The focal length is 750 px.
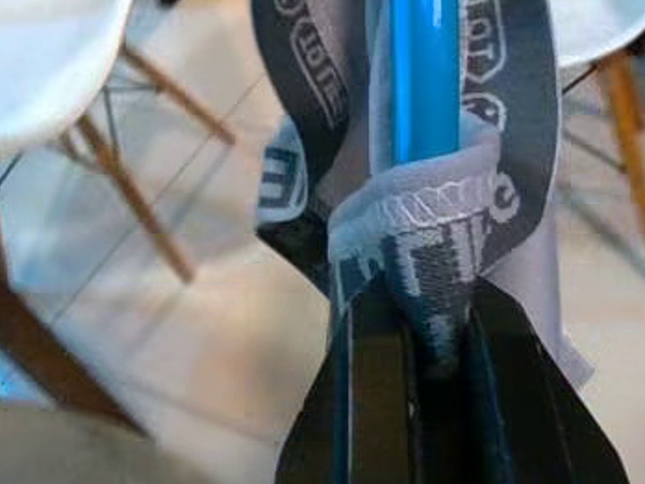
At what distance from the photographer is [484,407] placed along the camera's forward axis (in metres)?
0.076

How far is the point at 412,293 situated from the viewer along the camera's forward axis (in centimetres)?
8.4

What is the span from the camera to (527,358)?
0.261 ft

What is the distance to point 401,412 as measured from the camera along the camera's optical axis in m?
0.073

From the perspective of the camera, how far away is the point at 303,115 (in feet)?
0.448

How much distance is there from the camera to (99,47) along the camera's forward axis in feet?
3.371

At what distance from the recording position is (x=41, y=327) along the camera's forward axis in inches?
27.87

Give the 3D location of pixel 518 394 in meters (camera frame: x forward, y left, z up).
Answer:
(0.076, -0.020, -0.015)

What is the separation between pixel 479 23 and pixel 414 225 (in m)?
0.057

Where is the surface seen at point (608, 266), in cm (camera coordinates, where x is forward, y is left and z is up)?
(109.8, -42.9, -3.5)

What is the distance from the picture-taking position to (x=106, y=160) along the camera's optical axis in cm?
115.6

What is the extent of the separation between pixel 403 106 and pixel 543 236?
4.7 centimetres

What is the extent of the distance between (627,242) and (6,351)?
2.840ft

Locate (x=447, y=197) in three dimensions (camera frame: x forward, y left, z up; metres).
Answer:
(0.082, -0.014, 0.005)

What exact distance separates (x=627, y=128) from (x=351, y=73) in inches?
34.92

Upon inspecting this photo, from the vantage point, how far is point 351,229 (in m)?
0.093
